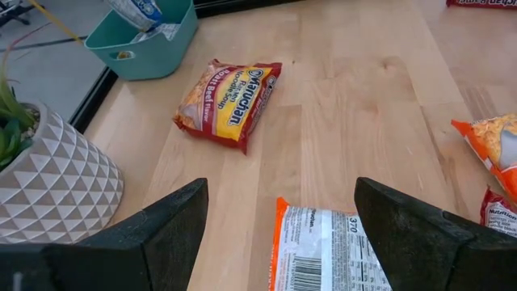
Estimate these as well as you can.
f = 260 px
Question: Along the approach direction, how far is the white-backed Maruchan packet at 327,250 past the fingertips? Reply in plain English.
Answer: Depth-wise, along the approach, the white-backed Maruchan packet at 327,250 lies in front of the fingers by 2.8 inches.

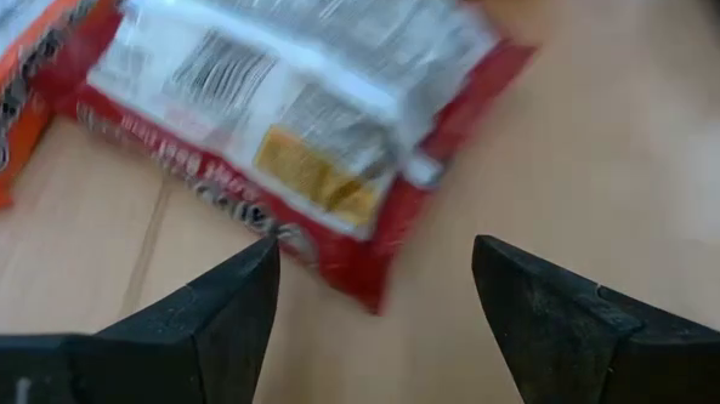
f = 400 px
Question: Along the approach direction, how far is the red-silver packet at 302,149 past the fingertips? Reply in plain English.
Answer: Depth-wise, along the approach, the red-silver packet at 302,149 lies in front of the fingers by 0.7 inches.

